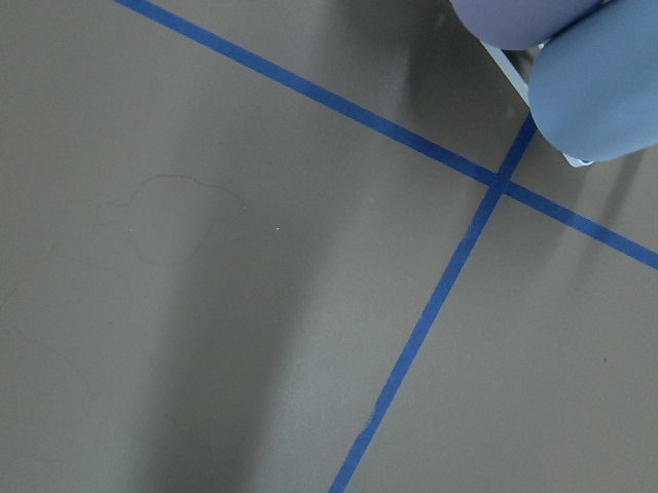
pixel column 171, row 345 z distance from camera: 34.5 centimeters.
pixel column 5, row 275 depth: 34.7 centimeters.
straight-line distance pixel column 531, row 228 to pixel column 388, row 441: 18.2 centimeters.
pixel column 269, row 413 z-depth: 34.5 centimeters.
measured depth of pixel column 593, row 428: 33.4 centimeters.
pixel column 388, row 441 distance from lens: 34.3 centimeters.
